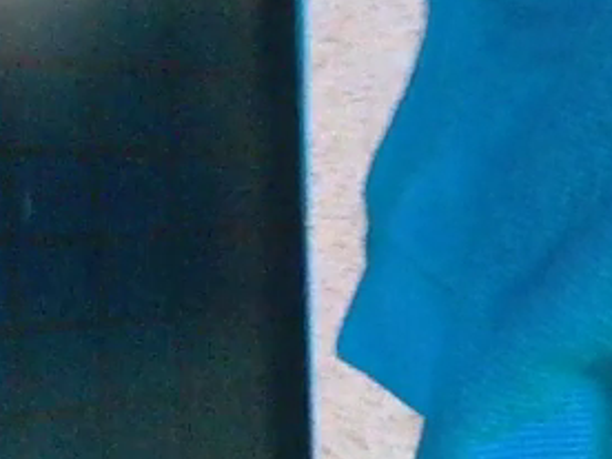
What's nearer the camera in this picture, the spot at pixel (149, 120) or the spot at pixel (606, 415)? Closer: the spot at pixel (606, 415)
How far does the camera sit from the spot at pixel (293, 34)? It's 445mm away.
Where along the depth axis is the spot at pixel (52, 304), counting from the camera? Close to 395mm.
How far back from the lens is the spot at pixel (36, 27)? It's about 389mm away.
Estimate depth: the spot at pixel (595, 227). 67mm.
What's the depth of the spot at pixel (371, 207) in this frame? The camera is 344mm from the spot at pixel (371, 207).
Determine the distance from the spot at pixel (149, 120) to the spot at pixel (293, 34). About 87mm apart.
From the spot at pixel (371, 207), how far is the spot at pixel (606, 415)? Somewhere around 273mm.
